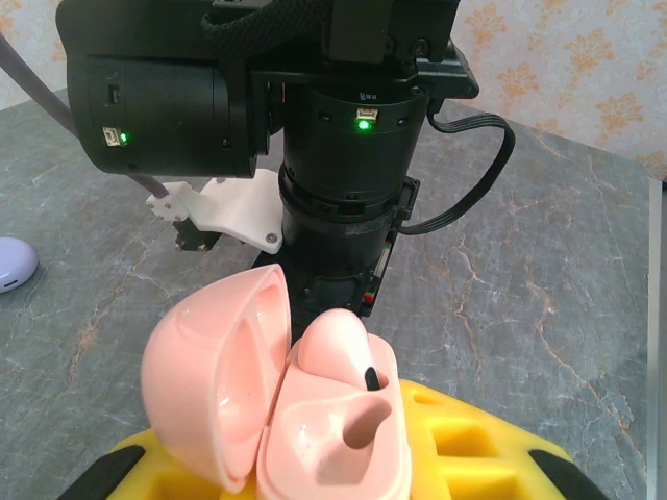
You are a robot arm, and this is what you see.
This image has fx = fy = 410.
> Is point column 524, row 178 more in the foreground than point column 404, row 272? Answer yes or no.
no
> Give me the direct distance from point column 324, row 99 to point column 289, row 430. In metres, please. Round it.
0.11
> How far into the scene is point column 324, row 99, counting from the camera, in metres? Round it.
0.14
